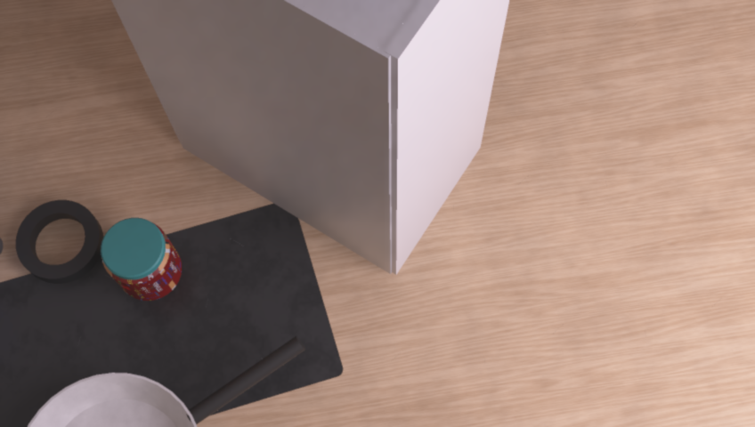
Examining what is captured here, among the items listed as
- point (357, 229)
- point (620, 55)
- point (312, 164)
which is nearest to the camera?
point (312, 164)

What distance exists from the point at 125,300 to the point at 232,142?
0.282 metres

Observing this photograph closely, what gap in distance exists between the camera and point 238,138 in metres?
1.271

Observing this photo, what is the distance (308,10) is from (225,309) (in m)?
0.640

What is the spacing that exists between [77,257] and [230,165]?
24.5 cm

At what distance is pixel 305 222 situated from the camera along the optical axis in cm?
143.3

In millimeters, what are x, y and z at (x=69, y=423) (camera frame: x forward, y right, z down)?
(1336, -406, 277)

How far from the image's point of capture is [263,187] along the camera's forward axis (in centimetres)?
140.3

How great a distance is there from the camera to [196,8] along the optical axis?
98.0cm

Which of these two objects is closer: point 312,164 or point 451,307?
point 312,164

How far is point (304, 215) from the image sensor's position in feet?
4.612

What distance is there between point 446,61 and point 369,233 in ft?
1.177

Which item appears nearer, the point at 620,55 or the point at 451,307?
the point at 451,307

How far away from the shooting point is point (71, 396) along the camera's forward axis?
4.331 feet

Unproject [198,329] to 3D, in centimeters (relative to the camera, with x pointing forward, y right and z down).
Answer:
(138.1, -24.3, 15.8)

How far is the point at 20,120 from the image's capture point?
1.495 meters

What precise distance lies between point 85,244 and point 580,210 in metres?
0.690

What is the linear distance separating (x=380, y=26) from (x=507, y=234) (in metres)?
0.637

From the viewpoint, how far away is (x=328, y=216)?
1.339 metres

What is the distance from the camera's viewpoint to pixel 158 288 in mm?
1356

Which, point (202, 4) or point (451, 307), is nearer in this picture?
point (202, 4)

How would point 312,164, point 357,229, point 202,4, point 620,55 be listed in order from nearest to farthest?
point 202,4 → point 312,164 → point 357,229 → point 620,55

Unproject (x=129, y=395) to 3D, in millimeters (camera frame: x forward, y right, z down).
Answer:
(1341, -327, 240)
